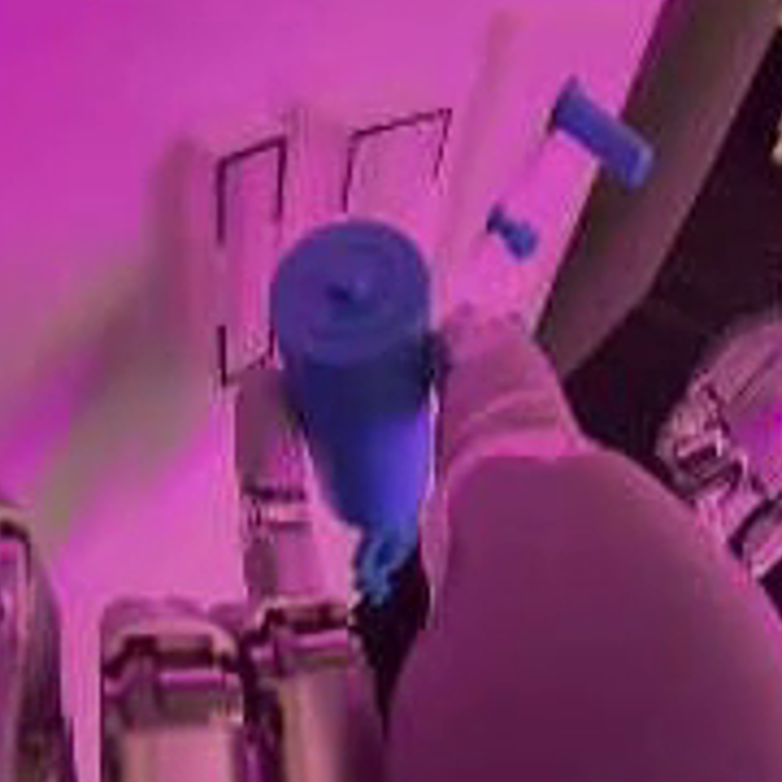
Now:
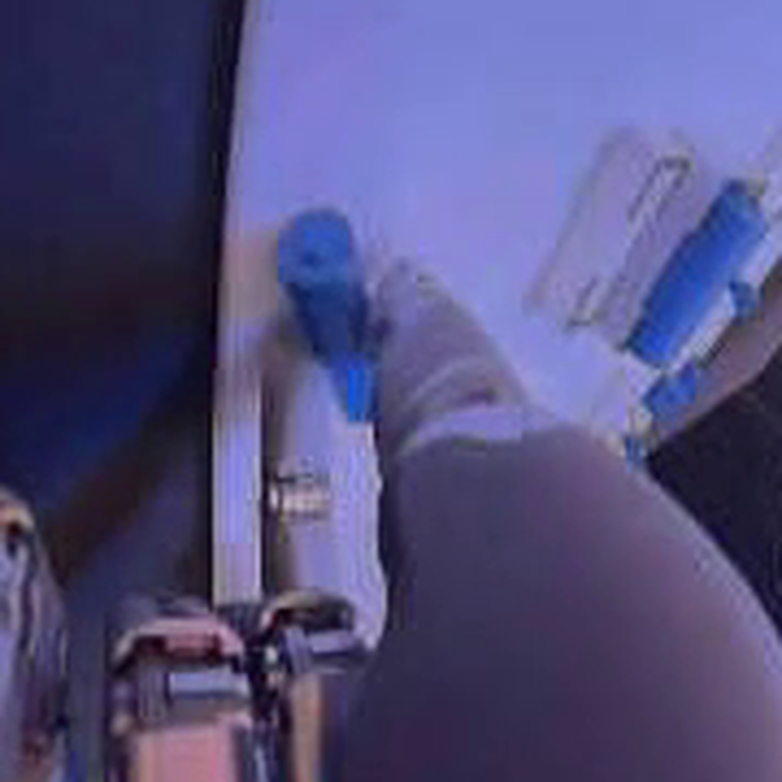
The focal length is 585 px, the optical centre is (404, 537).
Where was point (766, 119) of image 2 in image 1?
[456, 31]
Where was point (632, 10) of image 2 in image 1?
[83, 30]
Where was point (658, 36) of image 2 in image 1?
[158, 30]
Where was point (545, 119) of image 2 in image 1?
[29, 219]
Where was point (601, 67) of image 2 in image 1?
[80, 116]
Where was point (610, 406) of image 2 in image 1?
hidden
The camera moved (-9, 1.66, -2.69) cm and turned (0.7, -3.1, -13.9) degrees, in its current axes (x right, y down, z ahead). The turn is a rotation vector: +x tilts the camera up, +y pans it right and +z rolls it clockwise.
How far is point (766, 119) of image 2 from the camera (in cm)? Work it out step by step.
In image 1: (456, 31)
Lens distortion: too large to triangulate
Estimated depth ≈ 18.5 cm
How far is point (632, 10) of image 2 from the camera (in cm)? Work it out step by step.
In image 1: (83, 30)
Lens distortion: too large to triangulate
Estimated depth ≈ 11.3 cm
